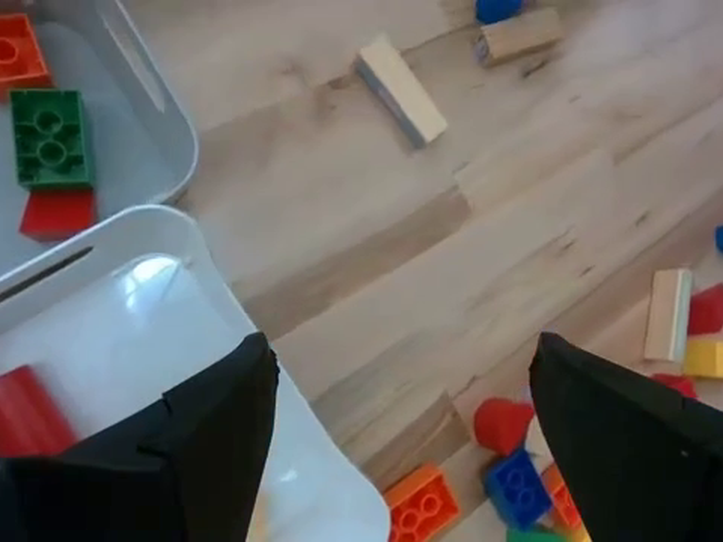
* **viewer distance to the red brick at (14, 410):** 22 cm
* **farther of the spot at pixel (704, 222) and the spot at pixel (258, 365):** the spot at pixel (704, 222)
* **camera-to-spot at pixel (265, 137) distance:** 30 cm
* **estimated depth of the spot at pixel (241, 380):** 8 cm
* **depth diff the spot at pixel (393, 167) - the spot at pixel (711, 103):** -12 cm
